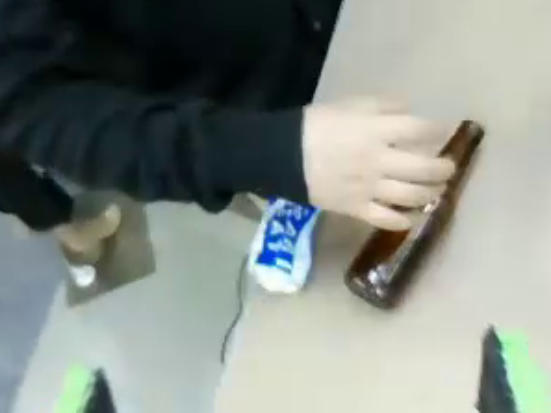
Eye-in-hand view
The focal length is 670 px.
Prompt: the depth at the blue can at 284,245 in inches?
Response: 24.1

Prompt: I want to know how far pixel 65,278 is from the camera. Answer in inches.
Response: 75.0

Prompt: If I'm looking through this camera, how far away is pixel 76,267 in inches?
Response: 74.7

